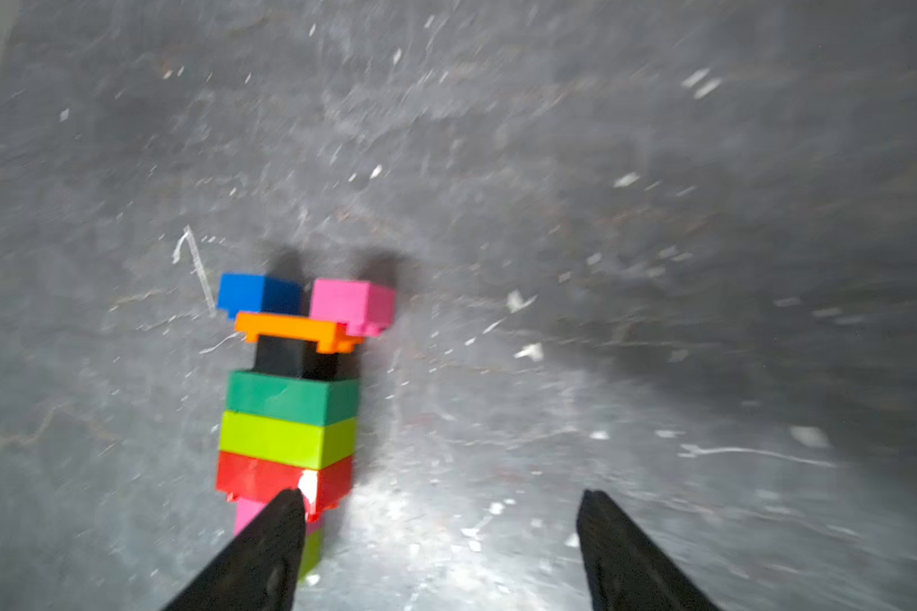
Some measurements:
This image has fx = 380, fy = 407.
The side of the gripper that the pink square brick at [357, 303] is on is the left.
From where the picture was taken, the pink square brick at [357, 303] is about 187 millimeters away.
The lateral shift required before the jaws line up with the blue brick at [248, 292] is 112 millimeters left.
